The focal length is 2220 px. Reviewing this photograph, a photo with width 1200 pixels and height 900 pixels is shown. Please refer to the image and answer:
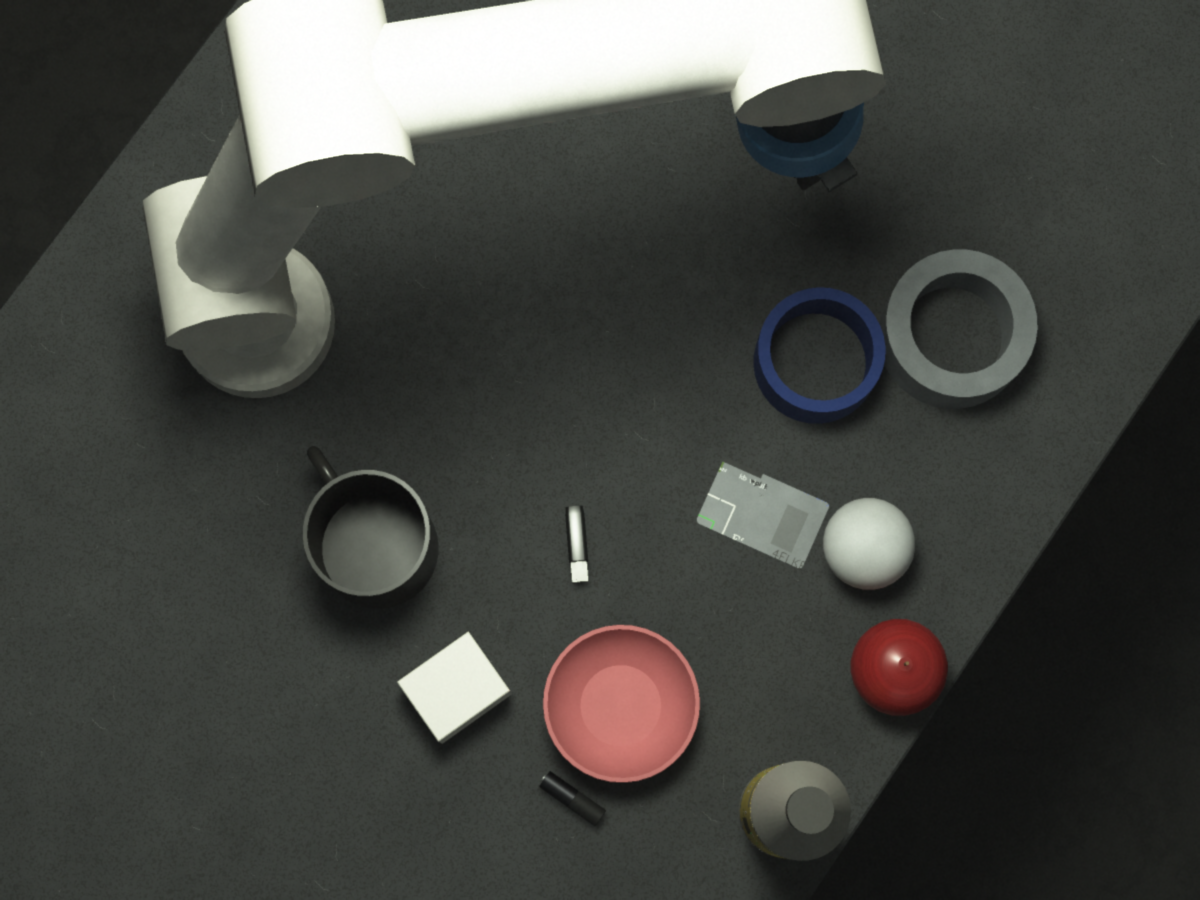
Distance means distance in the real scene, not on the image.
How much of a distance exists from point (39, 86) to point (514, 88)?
1.377 meters

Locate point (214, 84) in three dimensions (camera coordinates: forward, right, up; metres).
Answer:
(1.707, -0.296, 0.281)

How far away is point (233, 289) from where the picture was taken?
1.442 m

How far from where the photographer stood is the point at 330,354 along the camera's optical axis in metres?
1.673

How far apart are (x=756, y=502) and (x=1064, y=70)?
1.360ft

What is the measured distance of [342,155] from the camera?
46.05 inches

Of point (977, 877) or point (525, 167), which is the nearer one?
point (525, 167)

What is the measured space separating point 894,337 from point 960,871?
87.7 centimetres

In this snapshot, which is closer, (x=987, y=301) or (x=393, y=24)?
(x=393, y=24)

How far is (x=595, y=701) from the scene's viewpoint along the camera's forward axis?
162.7 cm

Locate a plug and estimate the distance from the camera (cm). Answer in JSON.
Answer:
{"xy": [577, 543], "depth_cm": 163.5}

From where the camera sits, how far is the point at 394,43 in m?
1.200

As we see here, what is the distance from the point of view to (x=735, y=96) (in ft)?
4.152

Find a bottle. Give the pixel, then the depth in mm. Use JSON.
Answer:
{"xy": [795, 811], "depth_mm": 1425}

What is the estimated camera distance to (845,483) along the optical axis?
1.659 m

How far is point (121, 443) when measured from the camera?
166.0cm

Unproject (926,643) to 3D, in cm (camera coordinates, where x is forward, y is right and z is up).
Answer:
(158.1, 23.2, -13.8)

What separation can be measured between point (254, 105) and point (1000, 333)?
69.8cm

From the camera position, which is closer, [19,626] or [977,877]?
[19,626]
